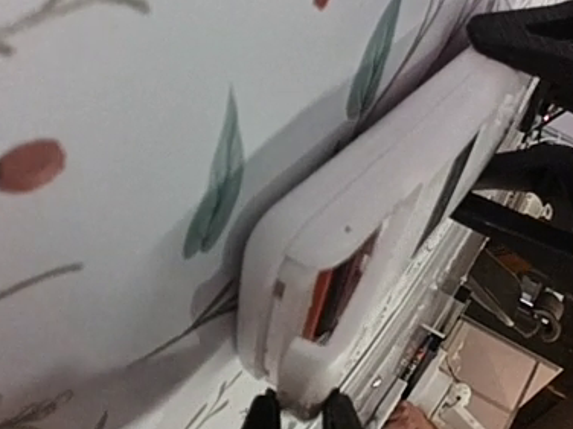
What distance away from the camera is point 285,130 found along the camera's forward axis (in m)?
0.083

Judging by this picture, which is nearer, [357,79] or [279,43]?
[279,43]

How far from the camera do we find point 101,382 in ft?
0.243

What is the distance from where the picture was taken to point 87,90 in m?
0.046

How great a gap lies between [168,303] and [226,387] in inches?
1.96

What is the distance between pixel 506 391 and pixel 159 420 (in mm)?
4322

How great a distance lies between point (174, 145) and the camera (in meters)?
0.061

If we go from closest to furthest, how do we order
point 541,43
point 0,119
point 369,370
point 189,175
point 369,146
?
point 0,119, point 189,175, point 369,146, point 541,43, point 369,370

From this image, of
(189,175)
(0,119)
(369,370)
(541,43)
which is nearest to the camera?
(0,119)

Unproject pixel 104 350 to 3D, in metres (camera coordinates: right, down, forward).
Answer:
(-0.026, 0.020, 0.070)

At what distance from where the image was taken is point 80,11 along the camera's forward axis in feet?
0.134

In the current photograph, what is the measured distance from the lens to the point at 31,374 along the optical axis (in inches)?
2.33

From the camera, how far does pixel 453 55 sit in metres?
0.144

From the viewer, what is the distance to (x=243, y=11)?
0.194 feet

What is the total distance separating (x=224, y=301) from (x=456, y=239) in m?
0.336

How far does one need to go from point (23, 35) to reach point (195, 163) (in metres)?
0.032

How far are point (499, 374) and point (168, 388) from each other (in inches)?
169.38

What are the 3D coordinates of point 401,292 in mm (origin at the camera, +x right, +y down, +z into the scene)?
(64, 45, 285)

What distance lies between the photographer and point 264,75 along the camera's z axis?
0.229 feet

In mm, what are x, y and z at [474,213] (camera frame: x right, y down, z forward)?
(61, 1, 162)

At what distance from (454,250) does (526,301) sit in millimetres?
1920

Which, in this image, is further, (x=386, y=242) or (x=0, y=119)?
(x=386, y=242)

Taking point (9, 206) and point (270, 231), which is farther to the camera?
point (270, 231)
